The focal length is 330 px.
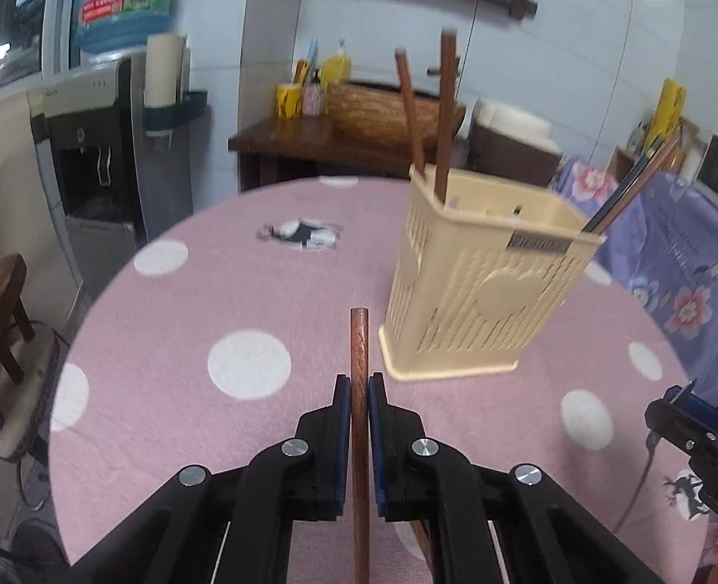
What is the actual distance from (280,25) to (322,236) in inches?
33.89

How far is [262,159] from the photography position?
31.11 inches

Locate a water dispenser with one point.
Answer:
(89,153)

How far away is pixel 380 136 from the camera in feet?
2.458

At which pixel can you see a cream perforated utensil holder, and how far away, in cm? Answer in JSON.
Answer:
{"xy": [478, 288], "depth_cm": 20.7}

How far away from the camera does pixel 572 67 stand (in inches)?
31.99

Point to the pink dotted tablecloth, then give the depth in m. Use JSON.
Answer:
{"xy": [197, 315], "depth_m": 0.291}

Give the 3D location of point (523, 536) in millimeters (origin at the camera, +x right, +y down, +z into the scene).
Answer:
(32, 48, 46)

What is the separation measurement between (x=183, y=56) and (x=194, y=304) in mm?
595

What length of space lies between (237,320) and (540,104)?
123.6cm

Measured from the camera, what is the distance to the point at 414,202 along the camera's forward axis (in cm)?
20.8

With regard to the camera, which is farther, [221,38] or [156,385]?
[221,38]

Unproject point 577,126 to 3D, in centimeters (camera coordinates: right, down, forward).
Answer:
(83.2, -63.9, 95.4)

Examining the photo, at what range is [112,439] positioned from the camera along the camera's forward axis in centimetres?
18.2

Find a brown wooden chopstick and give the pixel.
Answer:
(359, 348)

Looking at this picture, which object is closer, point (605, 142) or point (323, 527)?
point (323, 527)

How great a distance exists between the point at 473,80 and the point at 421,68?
186 millimetres

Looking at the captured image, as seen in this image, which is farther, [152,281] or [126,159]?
[126,159]

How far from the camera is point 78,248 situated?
0.728m

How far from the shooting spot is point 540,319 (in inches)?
9.73

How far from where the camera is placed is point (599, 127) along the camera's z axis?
3.035ft
